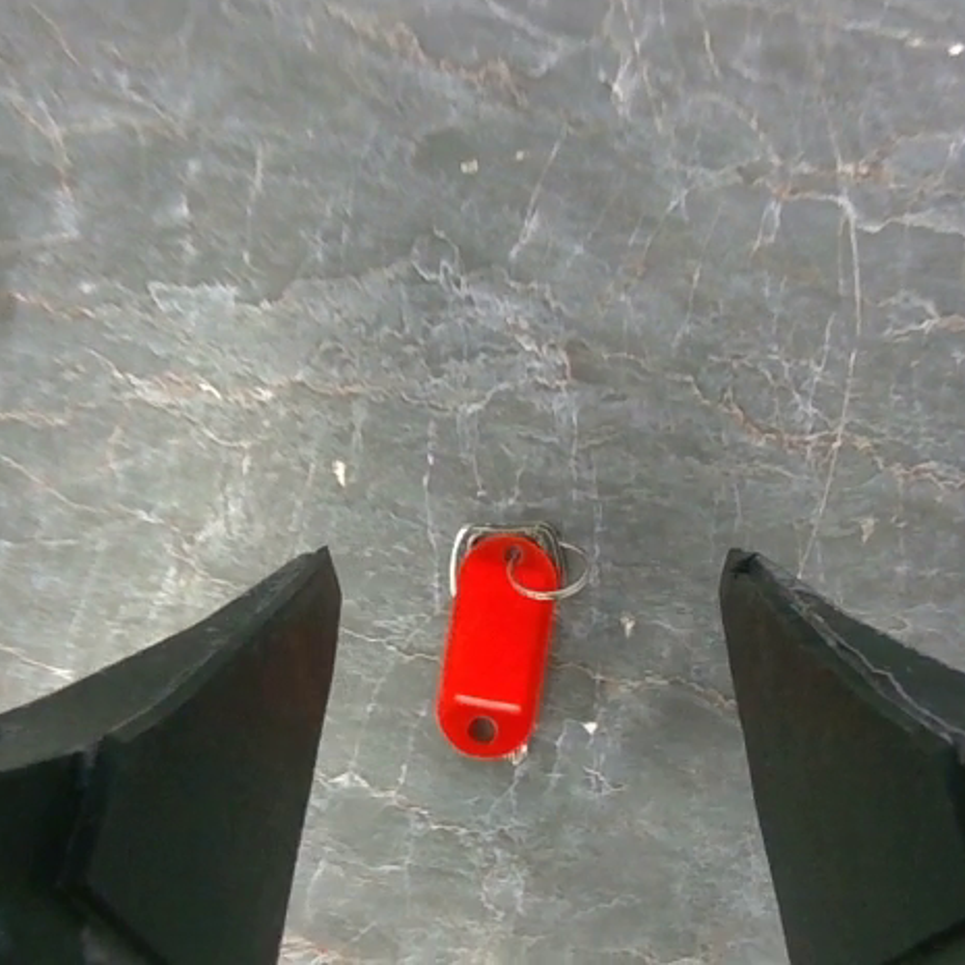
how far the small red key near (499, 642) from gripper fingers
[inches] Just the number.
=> 1.9
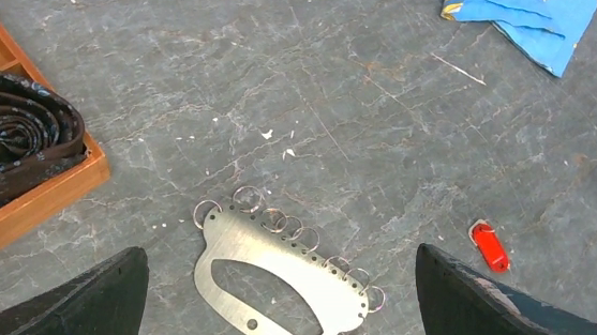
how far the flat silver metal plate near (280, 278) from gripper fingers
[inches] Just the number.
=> 8.9
